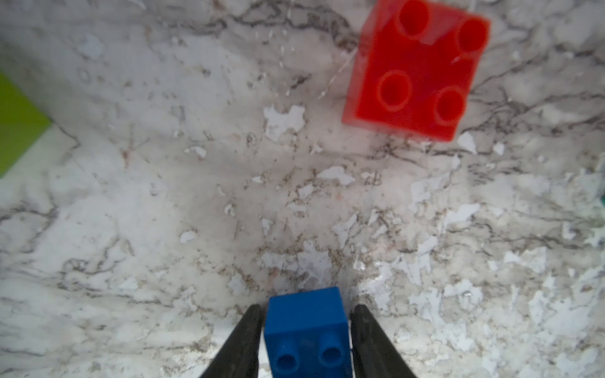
To wedge a folded napkin into the gap between the square red brick at [415, 71] and the blue brick at [306, 329], which side of the square red brick at [415, 71] should it go against, from the camera's view: left or right?
Answer: left
In a horizontally flipped copy of this image, which side of the blue brick at [306, 329] would the square red brick at [415, 71] be on, right or left?
Answer: left
Taking image rows numbered from the bottom, is the row of the square red brick at [415, 71] minus the row of the blue brick at [306, 329] positive or negative?
Answer: positive
Scanning the photo from top to bottom, do you reach the blue brick at [306, 329] before the square red brick at [415, 71]?
Answer: no
